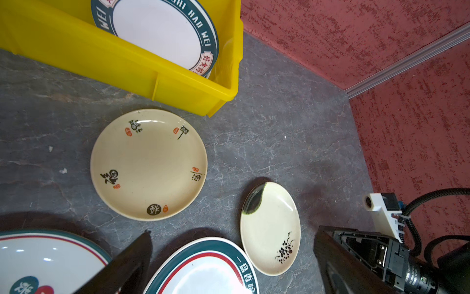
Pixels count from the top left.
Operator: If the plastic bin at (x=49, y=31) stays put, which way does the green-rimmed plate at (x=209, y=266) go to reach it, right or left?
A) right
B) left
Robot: B
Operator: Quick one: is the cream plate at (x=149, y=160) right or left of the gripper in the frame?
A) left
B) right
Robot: A
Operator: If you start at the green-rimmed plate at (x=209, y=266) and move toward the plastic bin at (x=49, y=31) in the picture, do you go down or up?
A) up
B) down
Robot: A
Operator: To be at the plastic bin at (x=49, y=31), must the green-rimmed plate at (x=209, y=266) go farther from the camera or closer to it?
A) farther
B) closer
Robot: B
